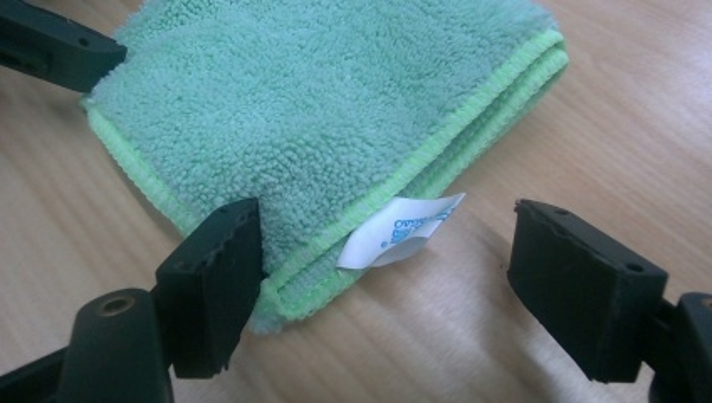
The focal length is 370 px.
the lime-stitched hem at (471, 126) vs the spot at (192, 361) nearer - The spot at (192, 361)
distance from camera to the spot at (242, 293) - 7.7 centimeters
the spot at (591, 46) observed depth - 14.1 centimeters
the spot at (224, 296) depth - 6.9 centimeters
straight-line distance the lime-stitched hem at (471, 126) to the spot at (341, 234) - 4.5 centimeters
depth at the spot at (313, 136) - 9.2 centimeters
